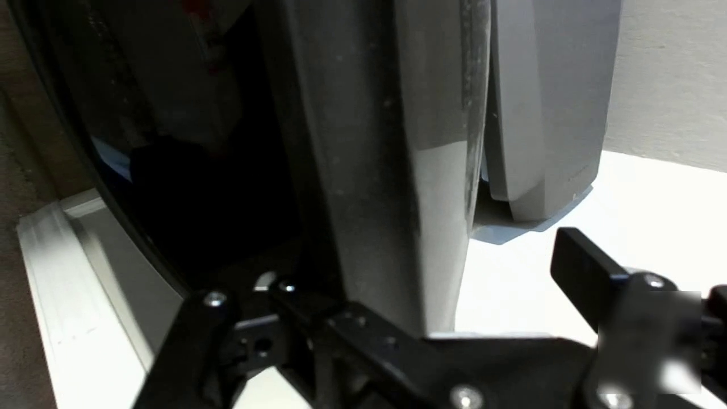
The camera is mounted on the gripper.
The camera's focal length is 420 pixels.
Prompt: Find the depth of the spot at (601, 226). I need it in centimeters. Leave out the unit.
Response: 44.5

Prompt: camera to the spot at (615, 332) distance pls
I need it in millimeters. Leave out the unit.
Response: 89

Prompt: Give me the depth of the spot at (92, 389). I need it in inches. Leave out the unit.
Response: 13.0

